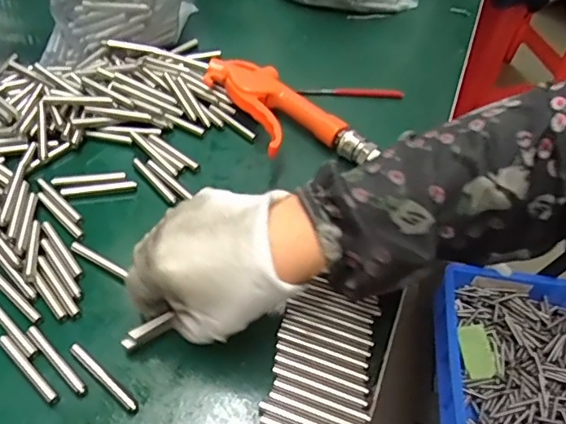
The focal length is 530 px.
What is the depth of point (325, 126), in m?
0.441
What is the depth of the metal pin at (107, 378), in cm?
32.7
